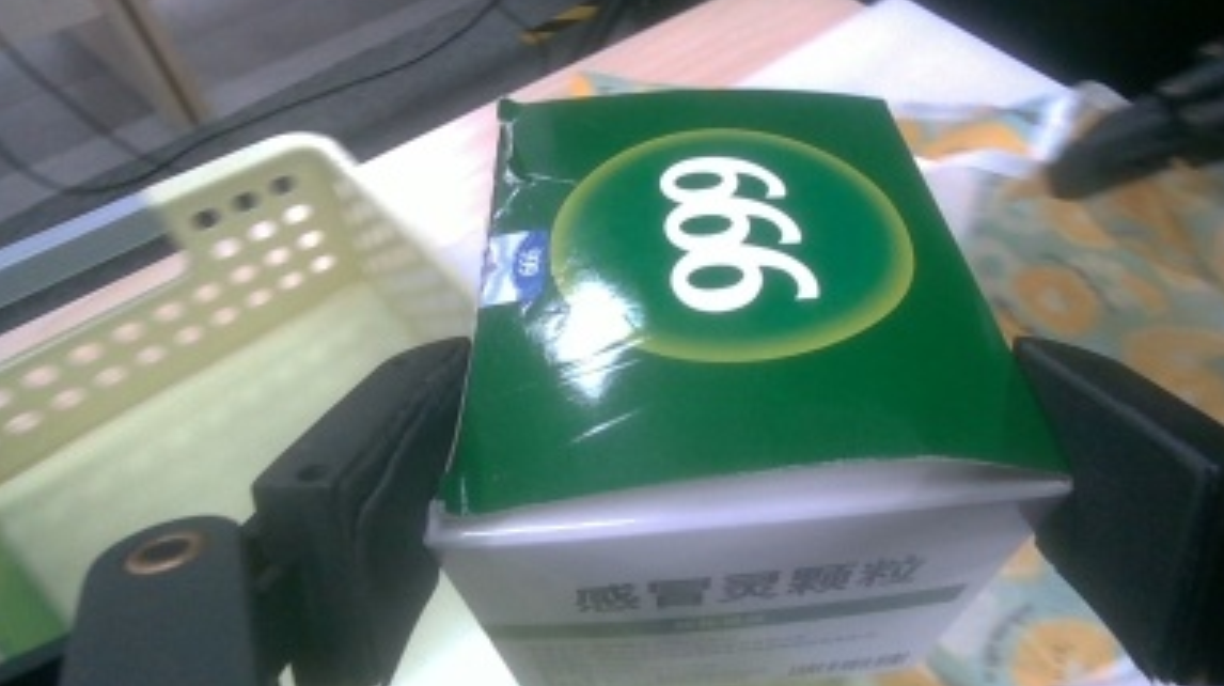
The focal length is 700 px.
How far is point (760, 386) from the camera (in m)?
0.075
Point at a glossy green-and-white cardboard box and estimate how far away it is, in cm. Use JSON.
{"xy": [732, 367], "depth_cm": 7.6}
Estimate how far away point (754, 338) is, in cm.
7.9
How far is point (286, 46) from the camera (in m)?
1.484
